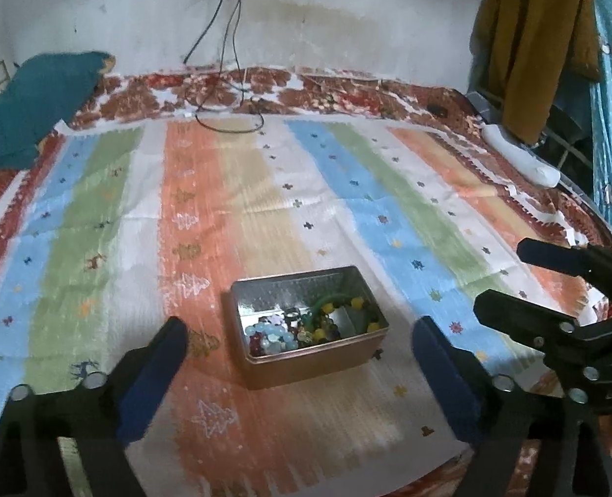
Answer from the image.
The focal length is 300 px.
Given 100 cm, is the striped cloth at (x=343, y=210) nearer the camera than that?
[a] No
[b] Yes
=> [b] Yes
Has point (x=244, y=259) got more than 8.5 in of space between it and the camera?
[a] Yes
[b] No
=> [a] Yes
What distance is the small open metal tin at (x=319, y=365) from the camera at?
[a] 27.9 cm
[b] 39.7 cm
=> [a] 27.9 cm
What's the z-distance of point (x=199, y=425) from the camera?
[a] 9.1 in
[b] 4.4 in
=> [a] 9.1 in
